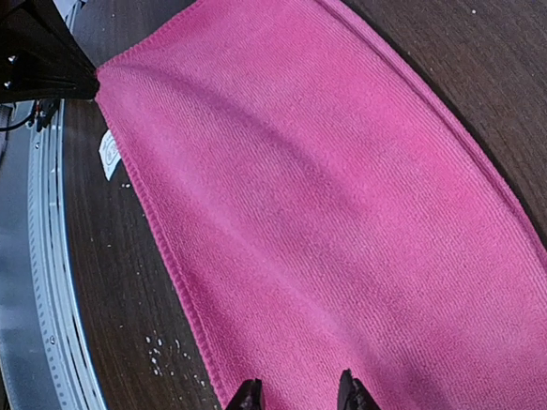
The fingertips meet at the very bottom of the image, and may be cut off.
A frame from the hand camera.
(1) Determine the displacement, expressed in the gripper frame, that brings the fingertips to the pink cloth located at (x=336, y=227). In cm, please. Answer in JSON. Count right and down and forward as positive.
Solution: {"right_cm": 1.4, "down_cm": -3.6, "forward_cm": 5.0}
